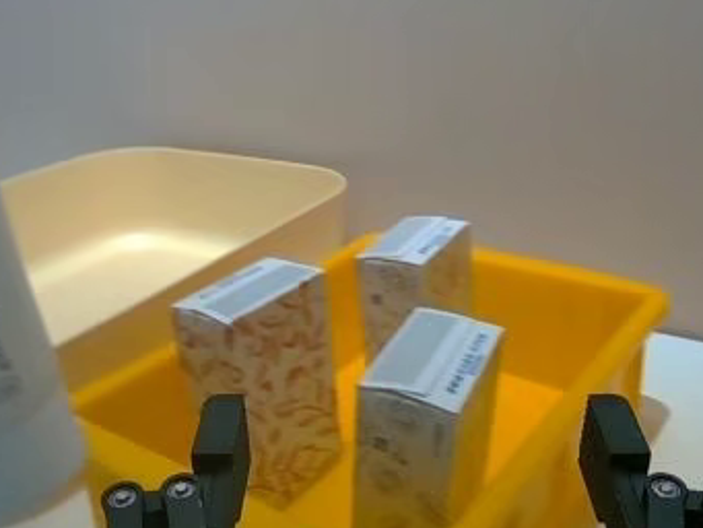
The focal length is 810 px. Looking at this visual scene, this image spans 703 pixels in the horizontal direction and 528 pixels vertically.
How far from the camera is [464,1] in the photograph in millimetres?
503

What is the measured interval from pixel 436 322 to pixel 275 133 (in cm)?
35.7

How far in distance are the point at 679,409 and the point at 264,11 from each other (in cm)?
38.7

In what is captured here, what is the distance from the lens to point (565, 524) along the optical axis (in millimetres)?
349

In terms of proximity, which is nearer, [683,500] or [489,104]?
[683,500]

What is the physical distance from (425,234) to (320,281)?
0.208ft

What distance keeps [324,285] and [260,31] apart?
304 millimetres

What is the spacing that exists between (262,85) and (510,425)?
33.1 cm

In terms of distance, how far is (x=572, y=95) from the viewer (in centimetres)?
48.9

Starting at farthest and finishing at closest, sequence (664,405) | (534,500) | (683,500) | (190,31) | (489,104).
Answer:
(190,31) > (489,104) > (664,405) > (534,500) > (683,500)

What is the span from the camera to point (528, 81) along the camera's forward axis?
50.1cm

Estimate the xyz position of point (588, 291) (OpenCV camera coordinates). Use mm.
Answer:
(122, 14, 415)

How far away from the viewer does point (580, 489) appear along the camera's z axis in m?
0.36

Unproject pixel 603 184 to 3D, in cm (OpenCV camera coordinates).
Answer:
(15.6, -4.9, 49.9)

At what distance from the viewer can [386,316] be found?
14.83 inches

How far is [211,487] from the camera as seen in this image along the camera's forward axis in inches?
6.02

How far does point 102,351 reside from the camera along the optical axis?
0.38m

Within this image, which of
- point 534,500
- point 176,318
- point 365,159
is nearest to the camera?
point 534,500

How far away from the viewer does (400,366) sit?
0.28 m

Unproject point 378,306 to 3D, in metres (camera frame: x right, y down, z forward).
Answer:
(0.013, 0.020, 0.377)

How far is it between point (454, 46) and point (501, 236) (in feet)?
0.43

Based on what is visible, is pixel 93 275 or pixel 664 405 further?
pixel 93 275

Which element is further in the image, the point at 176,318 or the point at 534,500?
the point at 176,318
